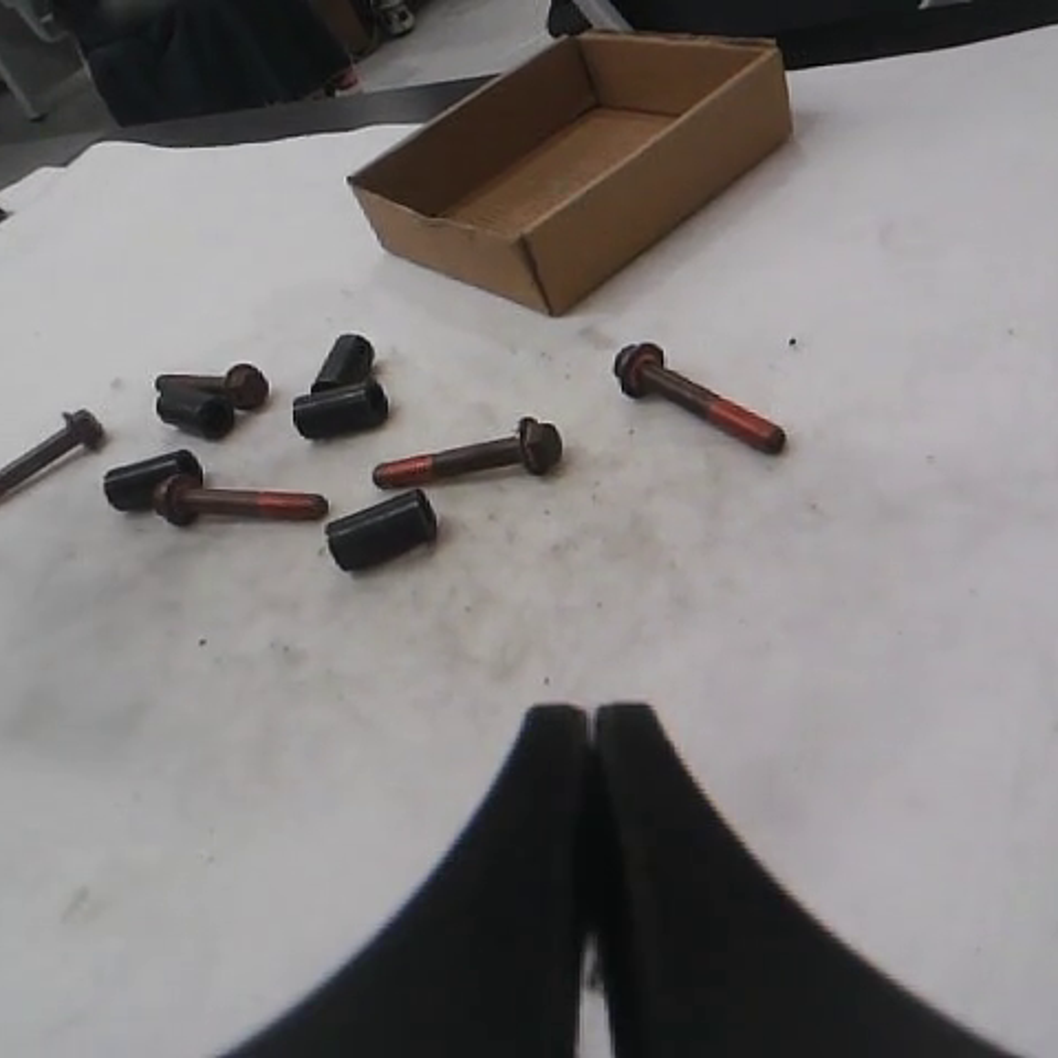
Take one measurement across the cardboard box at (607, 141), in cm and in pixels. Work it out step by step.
Physical size ≈ 17.8 cm
Edges: (427, 265), (752, 42)
Size in the image = √((752 - 427)² + (265 - 42)²) = 394 px
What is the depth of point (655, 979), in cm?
6.8
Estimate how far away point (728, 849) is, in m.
0.085
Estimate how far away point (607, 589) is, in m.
0.324
